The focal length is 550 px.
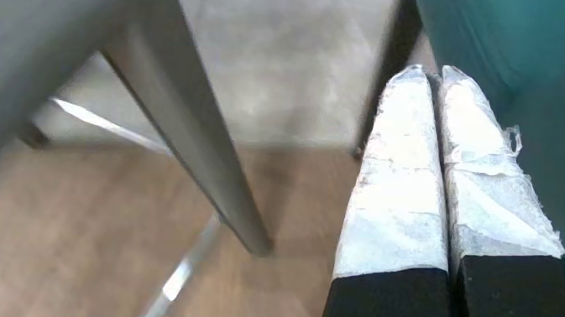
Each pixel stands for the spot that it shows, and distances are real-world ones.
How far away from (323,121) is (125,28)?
0.571 meters

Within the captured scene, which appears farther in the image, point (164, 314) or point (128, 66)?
point (164, 314)

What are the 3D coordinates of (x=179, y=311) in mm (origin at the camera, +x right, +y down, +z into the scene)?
(-129, 198, 763)

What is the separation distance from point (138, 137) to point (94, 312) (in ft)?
0.831

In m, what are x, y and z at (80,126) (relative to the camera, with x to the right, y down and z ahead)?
(-0.300, -0.051, 0.894)

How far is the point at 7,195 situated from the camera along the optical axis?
2.780 feet

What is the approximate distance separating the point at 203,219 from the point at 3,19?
57.9 cm

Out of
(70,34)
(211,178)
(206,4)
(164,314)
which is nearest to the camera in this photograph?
(70,34)

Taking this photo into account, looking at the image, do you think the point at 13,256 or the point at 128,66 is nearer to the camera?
the point at 128,66

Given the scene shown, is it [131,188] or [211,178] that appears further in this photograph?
[131,188]

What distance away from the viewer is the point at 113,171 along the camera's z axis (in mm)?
858

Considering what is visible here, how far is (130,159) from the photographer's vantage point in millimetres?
865

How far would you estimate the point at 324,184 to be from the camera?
0.830m

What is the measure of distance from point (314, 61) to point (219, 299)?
0.410 meters

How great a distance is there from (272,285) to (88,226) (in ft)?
0.878

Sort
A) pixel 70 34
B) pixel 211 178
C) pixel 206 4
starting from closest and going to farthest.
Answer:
pixel 70 34 → pixel 211 178 → pixel 206 4

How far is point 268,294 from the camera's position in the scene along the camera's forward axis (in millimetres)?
764

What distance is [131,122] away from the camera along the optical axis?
0.894 m

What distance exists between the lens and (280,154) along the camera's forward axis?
0.857 m

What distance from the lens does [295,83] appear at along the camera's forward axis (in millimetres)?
913

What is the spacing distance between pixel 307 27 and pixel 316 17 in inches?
1.11

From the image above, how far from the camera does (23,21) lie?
26.3cm

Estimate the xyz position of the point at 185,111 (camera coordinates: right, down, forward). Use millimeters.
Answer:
(-71, -36, 432)
